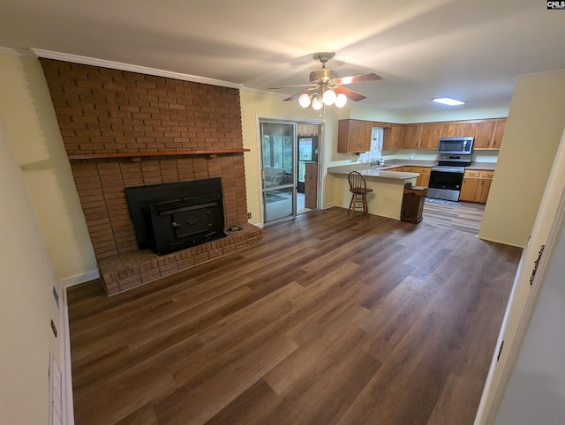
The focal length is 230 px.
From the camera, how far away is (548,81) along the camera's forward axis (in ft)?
9.57

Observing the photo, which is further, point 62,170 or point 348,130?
point 348,130

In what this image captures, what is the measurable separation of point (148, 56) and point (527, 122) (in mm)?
4822

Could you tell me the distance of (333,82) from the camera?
7.86 feet

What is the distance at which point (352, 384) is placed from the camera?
5.17 feet

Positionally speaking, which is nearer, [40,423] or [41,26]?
[40,423]

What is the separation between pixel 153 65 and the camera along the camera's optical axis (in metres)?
2.63

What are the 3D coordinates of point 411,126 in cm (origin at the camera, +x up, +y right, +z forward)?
(267, 401, 707)

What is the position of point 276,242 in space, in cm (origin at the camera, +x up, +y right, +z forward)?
(-51, -10, 381)

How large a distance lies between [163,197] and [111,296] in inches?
51.4

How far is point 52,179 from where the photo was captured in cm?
248

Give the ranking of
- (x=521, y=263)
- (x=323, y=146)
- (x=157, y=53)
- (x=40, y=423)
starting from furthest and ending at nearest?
(x=323, y=146) → (x=521, y=263) → (x=157, y=53) → (x=40, y=423)

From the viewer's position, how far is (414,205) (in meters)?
4.51

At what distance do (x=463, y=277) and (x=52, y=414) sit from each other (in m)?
3.76

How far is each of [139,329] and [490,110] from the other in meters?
8.35

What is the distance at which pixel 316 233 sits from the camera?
13.7ft

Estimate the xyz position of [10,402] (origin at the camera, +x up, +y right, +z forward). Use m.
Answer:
(-0.68, -0.98, 0.82)

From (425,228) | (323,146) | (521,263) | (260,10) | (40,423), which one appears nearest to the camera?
(40,423)

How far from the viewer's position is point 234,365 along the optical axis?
173cm

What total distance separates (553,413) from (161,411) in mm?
1845

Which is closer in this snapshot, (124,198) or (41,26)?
(41,26)

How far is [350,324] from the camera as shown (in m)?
2.08

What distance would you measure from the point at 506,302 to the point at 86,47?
187 inches
